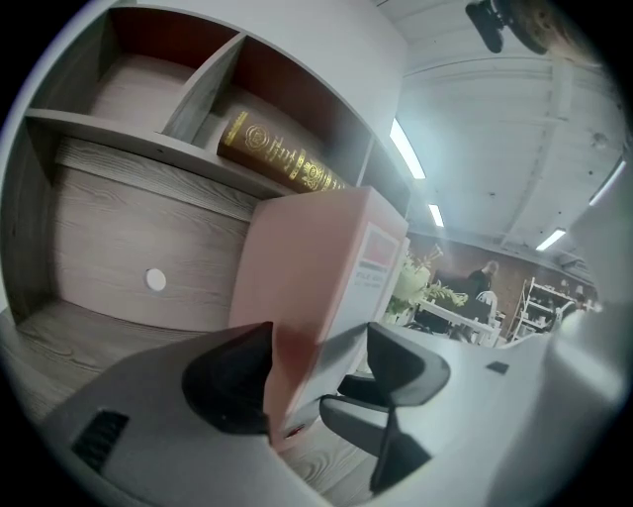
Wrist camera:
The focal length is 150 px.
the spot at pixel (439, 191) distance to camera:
241.9 cm
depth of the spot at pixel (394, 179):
39.4 cm
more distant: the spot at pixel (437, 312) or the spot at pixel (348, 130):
the spot at pixel (437, 312)
